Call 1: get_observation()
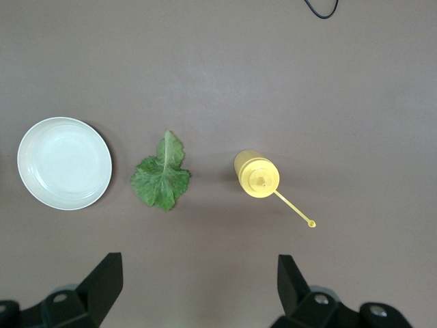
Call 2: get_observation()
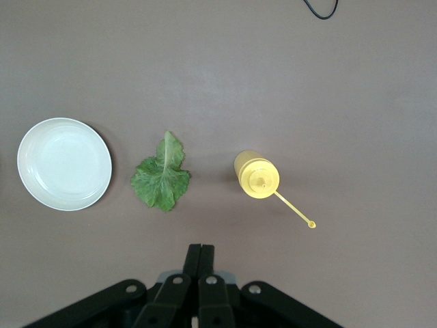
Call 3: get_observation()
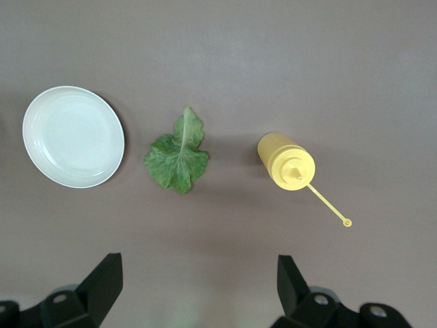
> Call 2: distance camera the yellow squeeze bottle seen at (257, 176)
The camera sees the yellow squeeze bottle seen at (257, 176) at a depth of 16.1 inches.
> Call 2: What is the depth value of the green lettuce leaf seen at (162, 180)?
The camera is separated from the green lettuce leaf seen at (162, 180) by 22.1 inches.
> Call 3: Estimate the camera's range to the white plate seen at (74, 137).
The white plate seen at (74, 137) sits 20.6 inches from the camera.
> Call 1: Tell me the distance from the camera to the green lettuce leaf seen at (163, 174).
The estimated depth of the green lettuce leaf seen at (163, 174) from the camera is 22.0 inches.
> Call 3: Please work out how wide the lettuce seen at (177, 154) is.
The true width of the lettuce seen at (177, 154) is 5.5 inches.
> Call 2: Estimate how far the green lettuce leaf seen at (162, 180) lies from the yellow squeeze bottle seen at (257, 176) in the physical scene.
Between the yellow squeeze bottle seen at (257, 176) and the green lettuce leaf seen at (162, 180), the distance is 9.3 inches.
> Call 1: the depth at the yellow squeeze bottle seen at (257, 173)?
Relative to the camera, the yellow squeeze bottle seen at (257, 173) sits at a depth of 16.1 inches.
